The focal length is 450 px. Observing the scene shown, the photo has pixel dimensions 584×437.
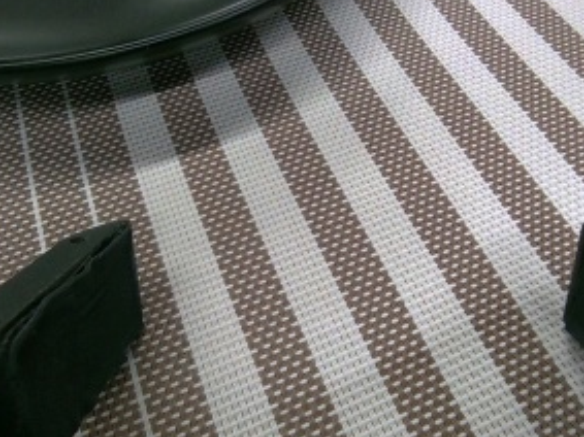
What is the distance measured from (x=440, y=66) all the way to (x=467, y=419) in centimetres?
9.3

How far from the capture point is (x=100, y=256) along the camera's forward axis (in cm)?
7.3

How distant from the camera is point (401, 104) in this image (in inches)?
4.78

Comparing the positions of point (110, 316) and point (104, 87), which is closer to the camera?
point (110, 316)

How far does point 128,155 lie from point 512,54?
113 mm

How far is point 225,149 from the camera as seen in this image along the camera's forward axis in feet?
0.38

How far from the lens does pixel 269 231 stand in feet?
0.35

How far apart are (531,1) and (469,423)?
129 mm

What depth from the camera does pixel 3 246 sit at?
0.11m

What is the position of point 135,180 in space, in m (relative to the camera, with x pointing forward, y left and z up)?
(0.113, 0.039, 0.010)

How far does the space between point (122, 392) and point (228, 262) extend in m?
0.03

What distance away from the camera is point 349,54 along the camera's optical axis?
13.0 cm

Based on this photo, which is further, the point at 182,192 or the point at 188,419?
the point at 182,192

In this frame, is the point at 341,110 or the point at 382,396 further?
the point at 341,110

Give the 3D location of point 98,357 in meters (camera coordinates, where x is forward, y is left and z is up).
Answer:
(0.073, 0.031, -0.022)

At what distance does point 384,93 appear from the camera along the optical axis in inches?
4.85

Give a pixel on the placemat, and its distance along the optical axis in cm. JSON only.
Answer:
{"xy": [368, 174], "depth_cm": 11.2}

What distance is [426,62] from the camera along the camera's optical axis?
128 millimetres
